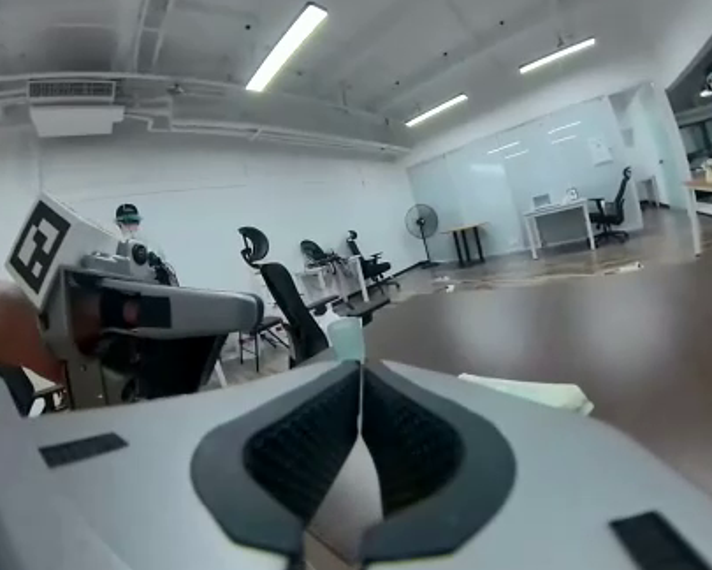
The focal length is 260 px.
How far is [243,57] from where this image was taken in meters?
2.503

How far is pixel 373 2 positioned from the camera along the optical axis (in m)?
2.064

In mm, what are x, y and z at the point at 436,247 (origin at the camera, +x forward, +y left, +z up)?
(5825, -1839, 823)

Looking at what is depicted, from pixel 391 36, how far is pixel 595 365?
4353 millimetres

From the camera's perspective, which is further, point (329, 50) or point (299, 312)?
point (329, 50)

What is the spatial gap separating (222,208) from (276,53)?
2.107m

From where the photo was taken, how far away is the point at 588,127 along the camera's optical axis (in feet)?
9.996

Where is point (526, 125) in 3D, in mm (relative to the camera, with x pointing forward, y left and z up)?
(3772, -3180, 2798)

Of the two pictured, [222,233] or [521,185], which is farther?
[521,185]

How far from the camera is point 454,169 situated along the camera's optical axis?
5.059m

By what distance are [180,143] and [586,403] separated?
4150 millimetres

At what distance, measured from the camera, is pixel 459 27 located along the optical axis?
2617 mm

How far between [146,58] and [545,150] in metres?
6.119

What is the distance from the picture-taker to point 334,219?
4.512 metres

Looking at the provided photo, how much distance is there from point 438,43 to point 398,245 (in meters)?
3.923

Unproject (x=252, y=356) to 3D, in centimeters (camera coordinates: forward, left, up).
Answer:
(298.9, 118.2, -84.4)

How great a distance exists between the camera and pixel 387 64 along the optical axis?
337.0 centimetres

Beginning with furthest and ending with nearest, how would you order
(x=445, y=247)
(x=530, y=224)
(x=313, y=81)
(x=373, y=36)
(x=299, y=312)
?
1. (x=445, y=247)
2. (x=530, y=224)
3. (x=313, y=81)
4. (x=373, y=36)
5. (x=299, y=312)

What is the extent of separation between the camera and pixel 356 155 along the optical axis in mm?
4901

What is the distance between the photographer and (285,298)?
1.308 meters

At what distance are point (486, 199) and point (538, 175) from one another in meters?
1.134

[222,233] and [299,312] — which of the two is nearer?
[299,312]

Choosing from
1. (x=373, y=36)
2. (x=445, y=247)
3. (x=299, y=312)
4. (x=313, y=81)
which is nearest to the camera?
(x=299, y=312)
